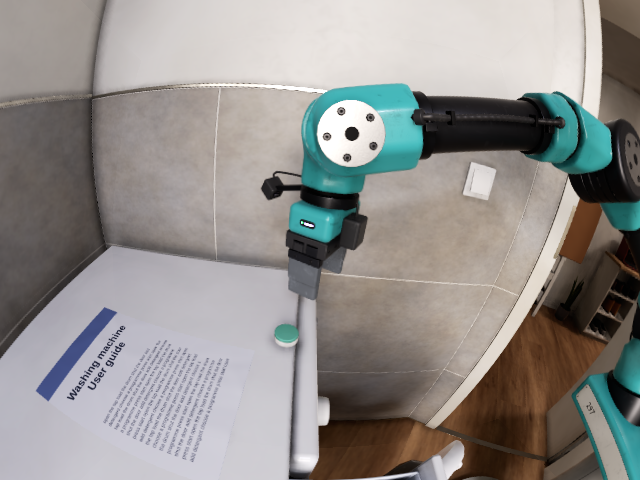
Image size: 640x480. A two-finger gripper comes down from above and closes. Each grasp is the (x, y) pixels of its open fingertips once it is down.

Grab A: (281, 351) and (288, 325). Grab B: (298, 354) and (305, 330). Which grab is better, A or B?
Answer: A

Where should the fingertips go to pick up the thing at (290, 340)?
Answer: [[267, 336], [305, 339]]

